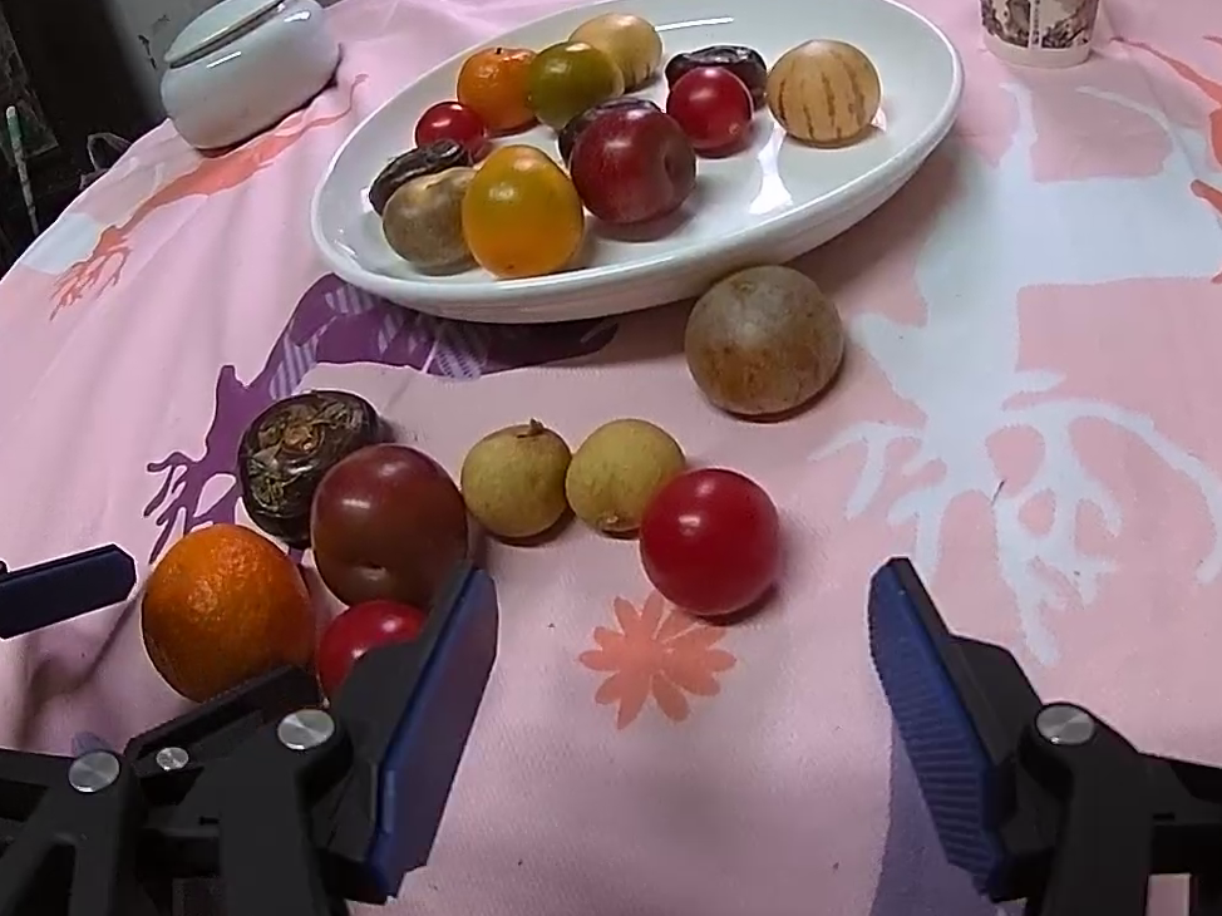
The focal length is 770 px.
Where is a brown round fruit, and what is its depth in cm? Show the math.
Position in the image: (762, 340)
Edges: (695, 379), (833, 305)
Apparent size = sqrt((833 - 695)**2 + (379 - 305)**2) = 157 px
Actual size ~ 3.9 cm
Distance from the camera = focal length * actual size / apparent size = 770 * 3.9 / 157 = 19.1 cm
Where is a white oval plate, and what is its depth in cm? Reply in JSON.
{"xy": [897, 62], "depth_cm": 28.5}
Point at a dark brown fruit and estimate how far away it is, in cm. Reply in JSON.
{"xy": [306, 459], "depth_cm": 18.6}
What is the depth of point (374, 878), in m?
0.060
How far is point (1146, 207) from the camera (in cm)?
21.5
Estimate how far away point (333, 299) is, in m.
0.268
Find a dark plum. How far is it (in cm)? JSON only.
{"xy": [388, 521], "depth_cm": 15.9}
